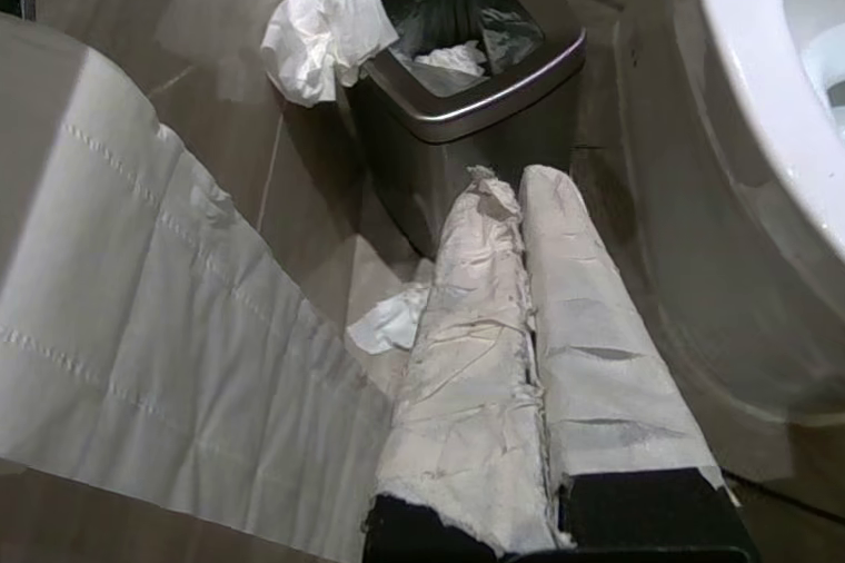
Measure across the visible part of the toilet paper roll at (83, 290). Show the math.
Actual size ~ 10.1 cm
Endpoints: (41, 470), (133, 83)
Size in pixels = sqrt((133 - 41)**2 + (470 - 83)**2) = 398 px
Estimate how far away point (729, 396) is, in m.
0.741
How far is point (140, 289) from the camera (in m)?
0.201
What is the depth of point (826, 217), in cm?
35.4
